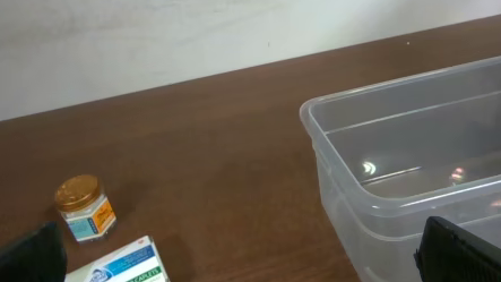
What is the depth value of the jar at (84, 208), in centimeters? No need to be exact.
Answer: 31
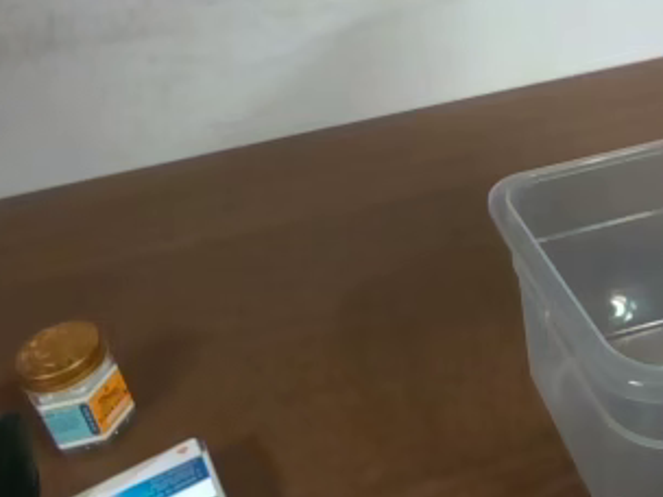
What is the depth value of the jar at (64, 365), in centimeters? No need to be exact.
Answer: 31
